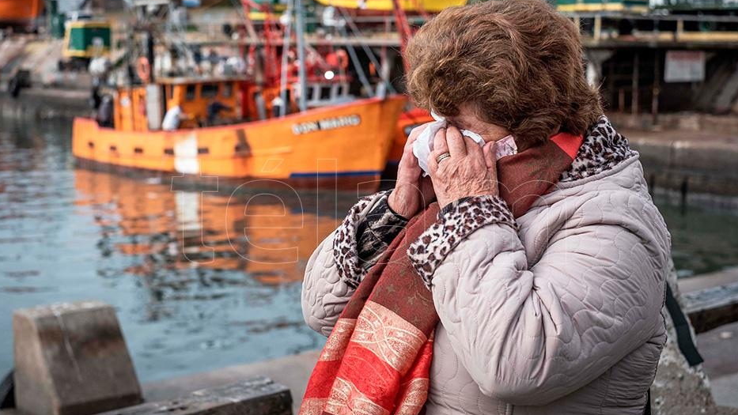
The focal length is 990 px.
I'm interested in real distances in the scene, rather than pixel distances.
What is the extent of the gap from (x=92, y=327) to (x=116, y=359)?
21cm

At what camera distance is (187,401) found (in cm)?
393

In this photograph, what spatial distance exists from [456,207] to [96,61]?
3528cm

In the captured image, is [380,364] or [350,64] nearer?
[380,364]

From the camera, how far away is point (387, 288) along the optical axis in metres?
1.83

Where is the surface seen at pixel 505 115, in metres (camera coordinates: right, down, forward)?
(0.25, -0.17, 1.79)

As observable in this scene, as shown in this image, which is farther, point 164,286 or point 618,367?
point 164,286

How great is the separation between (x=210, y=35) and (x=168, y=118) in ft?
51.2

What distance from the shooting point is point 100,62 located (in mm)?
35111

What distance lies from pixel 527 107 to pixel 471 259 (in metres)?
0.31

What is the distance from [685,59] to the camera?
21.5 meters

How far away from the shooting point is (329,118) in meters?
19.1

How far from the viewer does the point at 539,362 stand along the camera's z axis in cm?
163

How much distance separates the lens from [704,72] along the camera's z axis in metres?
21.9

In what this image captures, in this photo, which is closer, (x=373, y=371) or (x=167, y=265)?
(x=373, y=371)

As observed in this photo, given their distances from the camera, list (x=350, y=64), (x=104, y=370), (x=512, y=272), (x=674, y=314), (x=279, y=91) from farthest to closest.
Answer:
(x=350, y=64) > (x=279, y=91) > (x=104, y=370) > (x=674, y=314) > (x=512, y=272)

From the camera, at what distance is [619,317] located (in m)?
1.67

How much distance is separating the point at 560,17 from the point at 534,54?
0.11 meters

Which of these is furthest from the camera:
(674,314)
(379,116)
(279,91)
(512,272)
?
(279,91)

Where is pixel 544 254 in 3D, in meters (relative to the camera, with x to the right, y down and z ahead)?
(0.31, 0.08, 1.75)

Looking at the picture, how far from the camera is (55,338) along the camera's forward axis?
480 cm

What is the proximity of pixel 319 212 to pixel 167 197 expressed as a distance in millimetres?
3379

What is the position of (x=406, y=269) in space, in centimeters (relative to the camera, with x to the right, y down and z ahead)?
(7, 11, 182)
